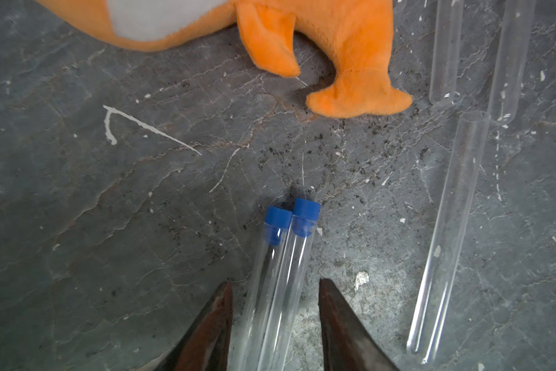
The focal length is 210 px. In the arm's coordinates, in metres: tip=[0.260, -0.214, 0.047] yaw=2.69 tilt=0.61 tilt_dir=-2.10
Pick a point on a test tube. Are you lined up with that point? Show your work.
Test tube: at (427, 320)
Going straight down, the gripper lands at: (272, 270)
Offset right in the image ≈ 0.098 m
Offset up in the image ≈ -0.029 m
Image right, in the arm's axes = (cos(yaw), sin(yaw)) = (cos(2.69), sin(2.69)) = (-0.900, 0.436)
Image up, in the arm's axes = (-sin(yaw), cos(yaw)) = (-0.436, -0.900)
Move = offset right · image right + offset up · image up = 0.098 · (-0.900, 0.436) + (-0.029) · (-0.436, -0.900) = (-0.076, 0.069) m
Target = tip + move = (0.260, -0.214) + (-0.076, 0.069) = (0.184, -0.145) m
Length of the move = √((-0.076)² + 0.069²) = 0.103 m
Lined up (within 0.02 m)? 0.103 ≥ 0.02, so no
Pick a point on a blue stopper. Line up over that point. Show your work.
Blue stopper: at (305, 210)
Going straight down, the gripper lands at: (272, 270)
Offset right in the image ≈ 0.018 m
Offset up in the image ≈ 0.036 m
Image right, in the arm's axes = (cos(yaw), sin(yaw)) = (cos(2.69), sin(2.69)) = (-0.900, 0.436)
Image up, in the arm's axes = (-sin(yaw), cos(yaw)) = (-0.436, -0.900)
Move = offset right · image right + offset up · image up = 0.018 · (-0.900, 0.436) + 0.036 · (-0.436, -0.900) = (-0.032, -0.025) m
Target = tip + move = (0.260, -0.214) + (-0.032, -0.025) = (0.228, -0.239) m
Length of the move = √((-0.032)² + (-0.025)²) = 0.041 m
Lined up to begin with (within 0.02 m)? 0.041 ≥ 0.02, so no
